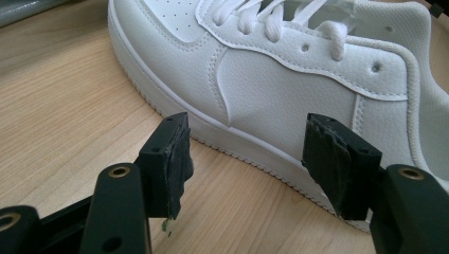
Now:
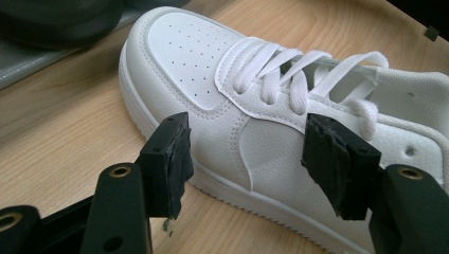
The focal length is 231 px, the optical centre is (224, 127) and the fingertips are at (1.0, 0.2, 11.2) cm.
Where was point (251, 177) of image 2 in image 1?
[228, 109]
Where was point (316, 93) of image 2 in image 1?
[293, 22]
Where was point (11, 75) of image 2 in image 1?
[3, 15]
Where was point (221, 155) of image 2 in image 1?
[200, 86]
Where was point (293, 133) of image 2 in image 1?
[268, 62]
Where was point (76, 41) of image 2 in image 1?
out of view
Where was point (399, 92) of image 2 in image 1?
[378, 27]
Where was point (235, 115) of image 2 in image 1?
[213, 46]
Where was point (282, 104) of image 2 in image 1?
[258, 33]
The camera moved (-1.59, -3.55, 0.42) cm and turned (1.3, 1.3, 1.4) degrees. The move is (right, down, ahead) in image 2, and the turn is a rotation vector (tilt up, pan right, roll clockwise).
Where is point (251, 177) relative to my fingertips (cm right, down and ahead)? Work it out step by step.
Same point in image 1: (228, 109)
Lens distortion: small
With the camera's turn undone = (228, 109) rotated by (-1.3, -1.3, -1.4) degrees = (222, 114)
Disparity in y = 114 − 177 = -63 px
Pixels from centre = 114 − 127 = -13 px
Depth = (focal length × move down − pixels from centre × move ahead) / disparity = (231 × (-3.55) − (-13) × 0.42) / (-63) = (-820.05 − (-5.46)) / (-63) = -814.59 / (-63) = 12.9 cm
Right of the camera = (x − centre x) × depth / focal length = (251 − 224) × 12.9 / 231 = 1.5 cm
Down from the camera = (y − centre y) × depth / focal length = (177 − 127) × 12.9 / 231 = 2.8 cm
From the fingertips = (right, down, depth) − fingertips = (1.5, 2.8, 12.9) − (1.0, 0.2, 11.2) = (0.5, 2.6, 1.7) cm
Between the fingers? no
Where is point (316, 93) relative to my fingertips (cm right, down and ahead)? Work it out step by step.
Same point in image 1: (293, 22)
Lens distortion: small
With the camera's turn undone = (293, 22) rotated by (-1.3, -1.3, -1.4) degrees = (284, 27)
Disparity in y = 27 − 93 = -66 px
Pixels from centre = 27 − 127 = -100 px
Depth = (focal length × move down − pixels from centre × move ahead) / disparity = (231 × (-3.55) − (-100) × 0.42) / (-66) = (-820.05 − (-42)) / (-66) = -778.05 / (-66) = 11.8 cm
Right of the camera = (x − centre x) × depth / focal length = (316 − 224) × 11.8 / 231 = 4.7 cm
Down from the camera = (y − centre y) × depth / focal length = (93 − 127) × 11.8 / 231 = -1.7 cm
From the fingertips = (right, down, depth) − fingertips = (4.7, -1.7, 11.8) − (1.0, 0.2, 11.2) = (3.7, -1.9, 0.6) cm
Between the fingers? maybe
